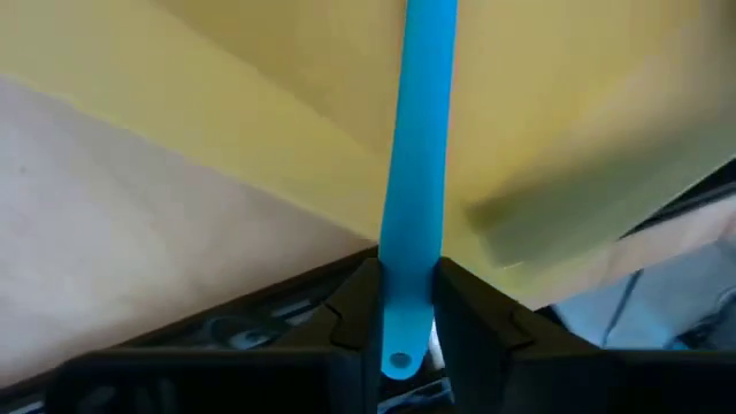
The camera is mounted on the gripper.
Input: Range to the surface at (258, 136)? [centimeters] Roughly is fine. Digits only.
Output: 18
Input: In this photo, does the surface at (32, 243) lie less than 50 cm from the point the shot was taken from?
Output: Yes.
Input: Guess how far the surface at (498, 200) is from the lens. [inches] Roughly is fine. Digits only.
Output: 10
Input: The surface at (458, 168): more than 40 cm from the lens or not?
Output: No.
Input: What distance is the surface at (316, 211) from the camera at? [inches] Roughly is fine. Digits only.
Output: 9
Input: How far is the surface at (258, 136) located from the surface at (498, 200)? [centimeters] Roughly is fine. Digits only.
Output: 16
